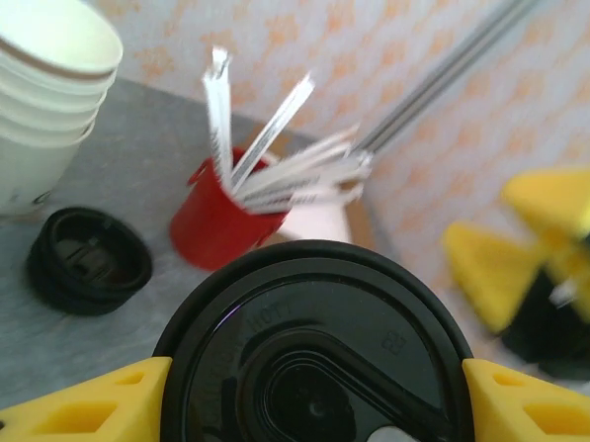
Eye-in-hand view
Assuming the camera doesn't move, which way should the top cup at <64, 35> be pushed sideways so it sits in the horizontal centre of the image?
Right.
Is the paper cup at <32, 168> currently to the left of your hand?
Yes.
To place the top cup at <64, 35> at the paper cup at <32, 168>, would a person move it down or up in the picture?
Down.
